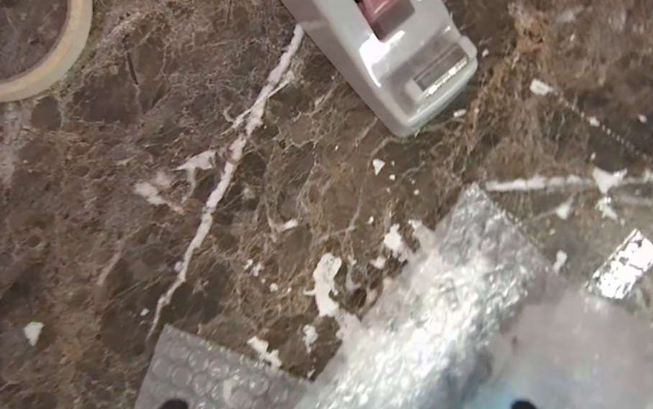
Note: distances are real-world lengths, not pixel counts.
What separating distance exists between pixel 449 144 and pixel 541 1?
91 millimetres

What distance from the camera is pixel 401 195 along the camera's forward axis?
249 mm

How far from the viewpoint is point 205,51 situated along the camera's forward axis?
0.829ft

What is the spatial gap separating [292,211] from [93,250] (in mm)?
102

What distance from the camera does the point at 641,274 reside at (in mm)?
246

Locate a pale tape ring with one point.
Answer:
(1, 90)

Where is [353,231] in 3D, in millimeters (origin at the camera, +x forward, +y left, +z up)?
(250, -14, -12)

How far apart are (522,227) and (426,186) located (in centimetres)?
5.3

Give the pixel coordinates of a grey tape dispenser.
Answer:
(374, 8)

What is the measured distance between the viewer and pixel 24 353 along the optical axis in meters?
0.253

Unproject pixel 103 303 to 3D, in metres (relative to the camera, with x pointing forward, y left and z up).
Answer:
(0.252, 0.111, -0.045)

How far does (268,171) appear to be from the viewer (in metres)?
0.251

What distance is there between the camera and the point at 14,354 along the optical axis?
25.3 cm

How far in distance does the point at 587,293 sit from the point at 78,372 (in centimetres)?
25.8

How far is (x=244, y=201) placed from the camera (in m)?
0.251

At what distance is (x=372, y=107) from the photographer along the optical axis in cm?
24.4
